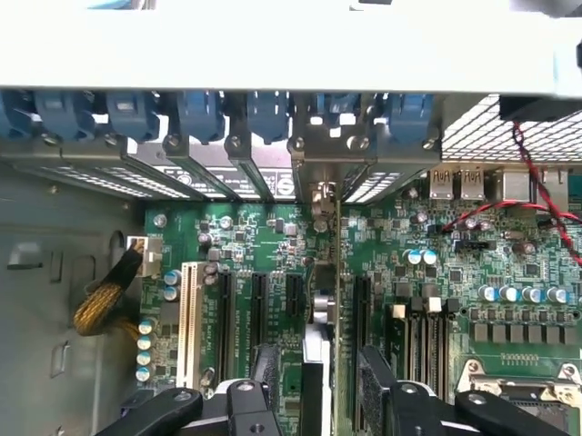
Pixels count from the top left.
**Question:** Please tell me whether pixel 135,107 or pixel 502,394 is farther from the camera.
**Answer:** pixel 502,394

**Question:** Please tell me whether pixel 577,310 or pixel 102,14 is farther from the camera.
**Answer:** pixel 577,310

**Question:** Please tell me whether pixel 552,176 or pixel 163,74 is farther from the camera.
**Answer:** pixel 552,176

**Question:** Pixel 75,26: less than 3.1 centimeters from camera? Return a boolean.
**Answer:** false

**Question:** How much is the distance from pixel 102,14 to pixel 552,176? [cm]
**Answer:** ~21.5 centimeters

